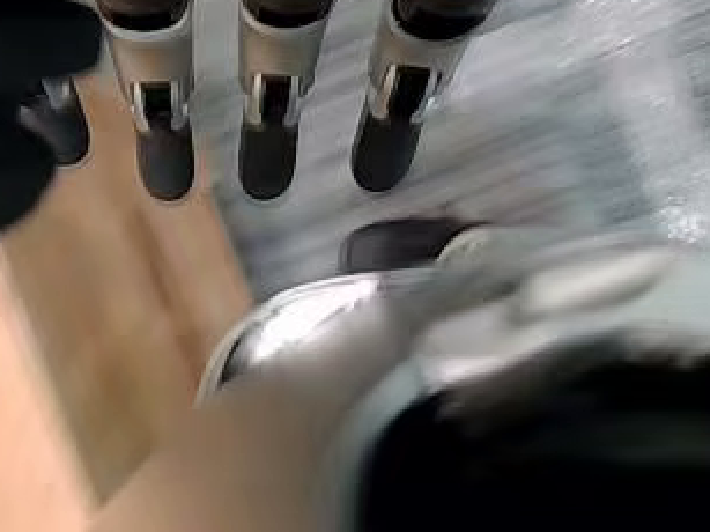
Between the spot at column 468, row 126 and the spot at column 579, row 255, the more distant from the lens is the spot at column 468, row 126.
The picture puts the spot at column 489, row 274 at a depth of 6 inches.
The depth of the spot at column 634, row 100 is 26 inches.
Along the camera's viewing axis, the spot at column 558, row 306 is 6 inches out.
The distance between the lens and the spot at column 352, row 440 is 4 inches.
